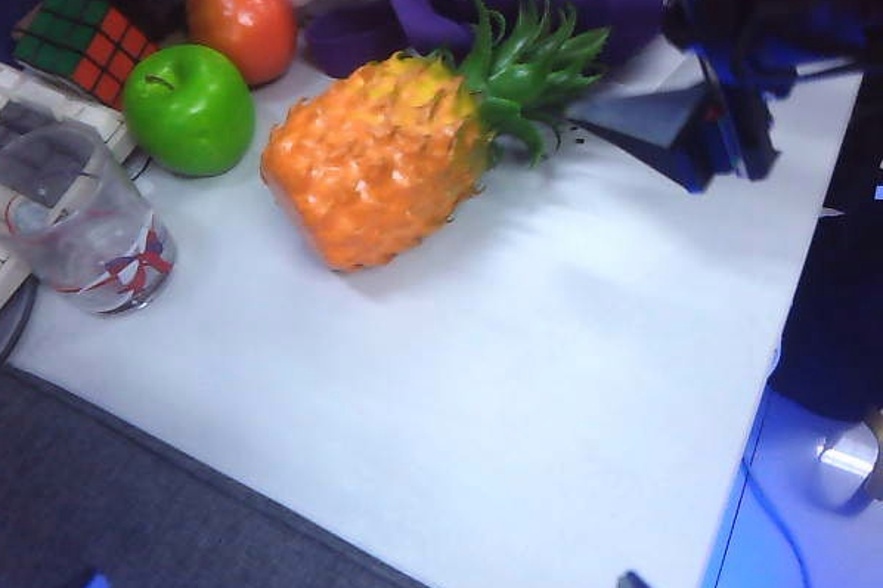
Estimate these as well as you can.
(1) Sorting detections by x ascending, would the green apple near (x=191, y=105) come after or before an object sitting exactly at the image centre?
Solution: Before
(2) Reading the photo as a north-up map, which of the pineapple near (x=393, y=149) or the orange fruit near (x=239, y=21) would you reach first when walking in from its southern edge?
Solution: The pineapple
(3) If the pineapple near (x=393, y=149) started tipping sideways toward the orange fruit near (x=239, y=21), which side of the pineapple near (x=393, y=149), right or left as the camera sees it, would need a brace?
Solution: Left
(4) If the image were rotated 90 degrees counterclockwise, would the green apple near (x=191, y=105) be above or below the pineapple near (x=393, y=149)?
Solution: Below
